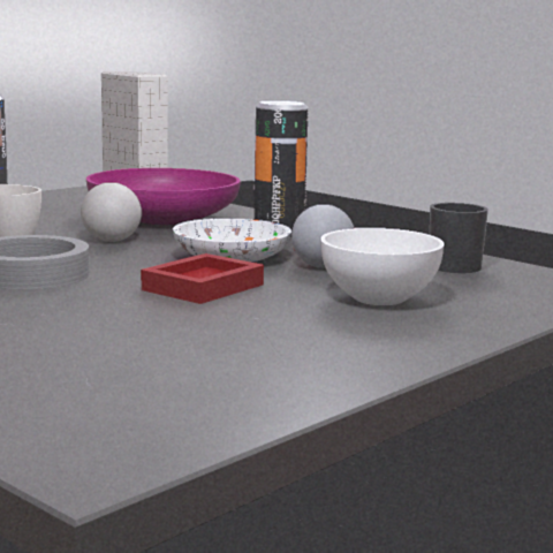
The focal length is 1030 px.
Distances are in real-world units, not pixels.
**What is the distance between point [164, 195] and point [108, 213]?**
Approximately 7.8 cm.

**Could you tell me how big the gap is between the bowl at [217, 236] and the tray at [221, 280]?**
Approximately 0.8 cm.

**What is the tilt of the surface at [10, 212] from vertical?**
Approximately 8 degrees.

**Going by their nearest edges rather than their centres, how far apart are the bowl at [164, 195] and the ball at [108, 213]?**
Approximately 1.4 cm.

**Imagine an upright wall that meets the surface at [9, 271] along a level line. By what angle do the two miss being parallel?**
Approximately 0 degrees.

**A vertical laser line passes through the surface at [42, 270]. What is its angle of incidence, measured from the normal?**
Approximately 90 degrees.

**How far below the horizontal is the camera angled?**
Approximately 14 degrees.

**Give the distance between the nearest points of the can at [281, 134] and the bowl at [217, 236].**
Approximately 5.0 cm.

